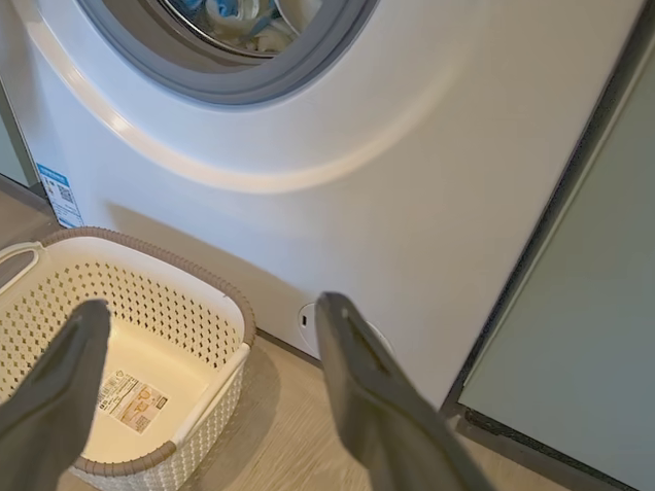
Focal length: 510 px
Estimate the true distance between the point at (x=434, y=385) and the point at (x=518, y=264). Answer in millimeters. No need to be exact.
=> Approximately 180mm.
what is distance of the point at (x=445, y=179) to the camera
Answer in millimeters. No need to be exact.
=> Approximately 370mm.
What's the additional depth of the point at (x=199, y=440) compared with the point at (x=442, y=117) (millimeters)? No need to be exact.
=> Approximately 96mm.
